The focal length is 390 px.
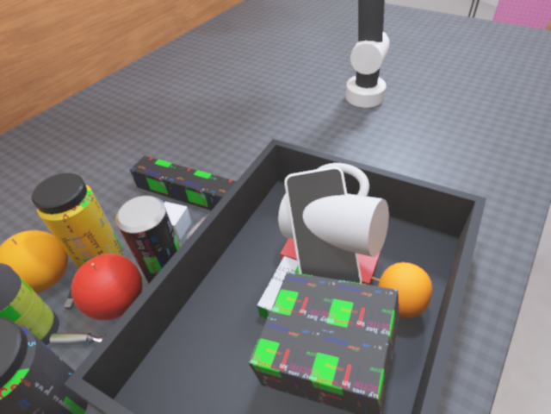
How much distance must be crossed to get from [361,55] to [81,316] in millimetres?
604

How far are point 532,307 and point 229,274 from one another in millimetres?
1315

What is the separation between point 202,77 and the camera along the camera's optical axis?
88.8 centimetres

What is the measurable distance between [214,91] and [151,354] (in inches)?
22.63

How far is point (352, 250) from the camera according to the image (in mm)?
437

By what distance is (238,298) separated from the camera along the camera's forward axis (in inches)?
19.14

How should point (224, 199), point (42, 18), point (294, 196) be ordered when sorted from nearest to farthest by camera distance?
1. point (294, 196)
2. point (224, 199)
3. point (42, 18)

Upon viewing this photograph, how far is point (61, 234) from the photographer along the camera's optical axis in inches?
18.03

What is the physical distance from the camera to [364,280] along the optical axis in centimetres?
46.1

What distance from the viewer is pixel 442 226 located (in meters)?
0.531

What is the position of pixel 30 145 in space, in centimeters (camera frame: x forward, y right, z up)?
(74.4, -46.7, 11.7)

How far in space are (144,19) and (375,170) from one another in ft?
2.415

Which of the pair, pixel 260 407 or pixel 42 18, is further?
pixel 42 18

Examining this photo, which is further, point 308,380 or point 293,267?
point 293,267

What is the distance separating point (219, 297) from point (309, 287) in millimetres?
142

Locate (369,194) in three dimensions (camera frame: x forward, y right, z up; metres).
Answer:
(0.556, 0.134, 0.018)

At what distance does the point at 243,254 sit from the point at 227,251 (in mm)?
23

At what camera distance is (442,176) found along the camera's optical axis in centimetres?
62.0

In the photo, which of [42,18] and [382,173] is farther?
[42,18]

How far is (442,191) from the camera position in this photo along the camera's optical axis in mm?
493

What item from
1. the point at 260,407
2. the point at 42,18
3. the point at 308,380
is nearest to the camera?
the point at 308,380

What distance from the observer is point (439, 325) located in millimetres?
404

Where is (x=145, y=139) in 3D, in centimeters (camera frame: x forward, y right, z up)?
(73.5, -24.4, 12.7)
